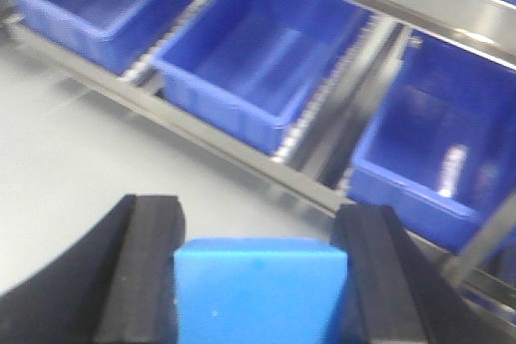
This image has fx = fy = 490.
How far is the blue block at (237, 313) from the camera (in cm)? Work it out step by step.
Real size ≈ 3.1 cm
Opposite edges: (178, 312), (331, 317)
Size in the image = √((331 - 178)² + (317 - 312)²) = 153 px
Depth = focal length × real size / size in the image = 490 × 3.1 / 153 = 9.9 cm
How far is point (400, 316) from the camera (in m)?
0.084
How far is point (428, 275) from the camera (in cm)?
9.5
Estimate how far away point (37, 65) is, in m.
1.505
